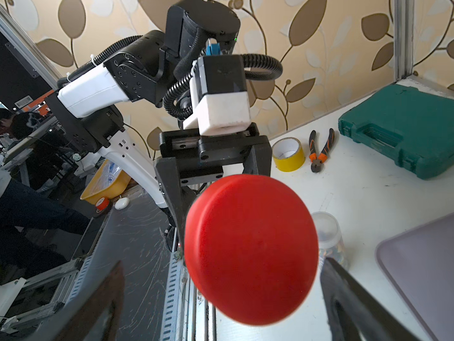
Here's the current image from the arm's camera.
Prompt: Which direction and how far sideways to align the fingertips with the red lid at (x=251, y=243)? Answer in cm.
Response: 1.4 centimeters to the right

